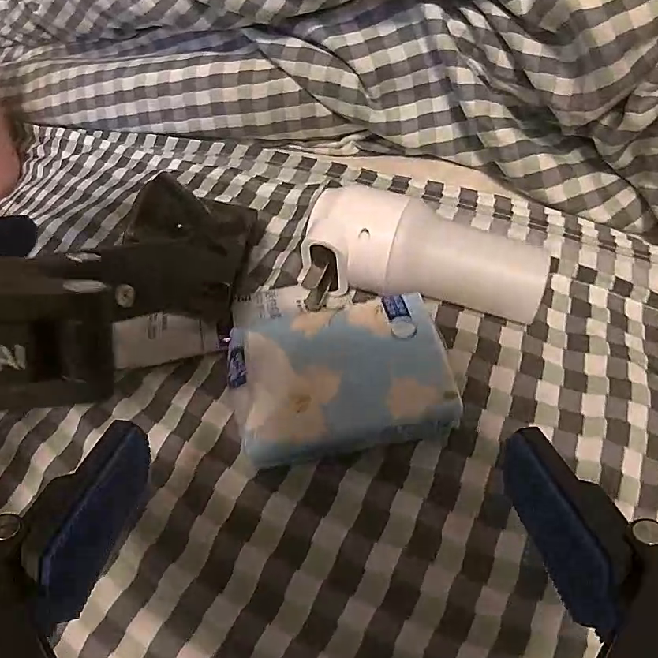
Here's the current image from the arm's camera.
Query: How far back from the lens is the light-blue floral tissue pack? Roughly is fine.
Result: 16 cm
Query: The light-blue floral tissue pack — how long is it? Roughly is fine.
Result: 7 cm
